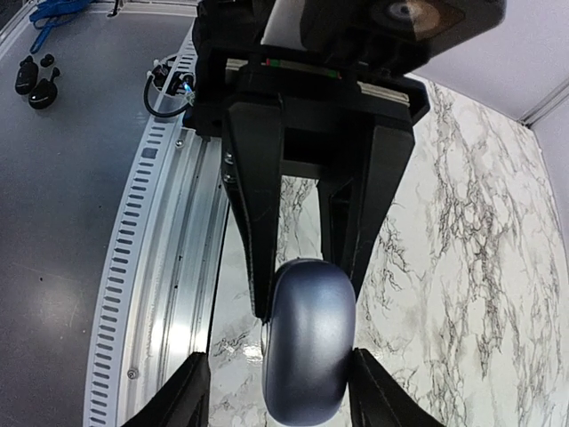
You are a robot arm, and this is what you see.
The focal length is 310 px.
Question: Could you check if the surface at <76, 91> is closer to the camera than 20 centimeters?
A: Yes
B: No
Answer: B: No

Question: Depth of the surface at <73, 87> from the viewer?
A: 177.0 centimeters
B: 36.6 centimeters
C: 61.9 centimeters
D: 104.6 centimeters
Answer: B: 36.6 centimeters

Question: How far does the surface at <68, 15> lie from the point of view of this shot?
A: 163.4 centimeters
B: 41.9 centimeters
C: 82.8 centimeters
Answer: B: 41.9 centimeters

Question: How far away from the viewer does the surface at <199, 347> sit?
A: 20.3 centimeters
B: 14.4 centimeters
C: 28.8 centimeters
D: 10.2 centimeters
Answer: C: 28.8 centimeters

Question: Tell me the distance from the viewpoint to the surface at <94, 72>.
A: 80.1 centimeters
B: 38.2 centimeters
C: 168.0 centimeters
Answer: B: 38.2 centimeters

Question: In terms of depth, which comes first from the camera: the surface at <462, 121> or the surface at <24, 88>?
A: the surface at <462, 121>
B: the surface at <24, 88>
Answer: B: the surface at <24, 88>

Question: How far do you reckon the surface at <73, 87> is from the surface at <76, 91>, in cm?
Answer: 1.1 centimeters.

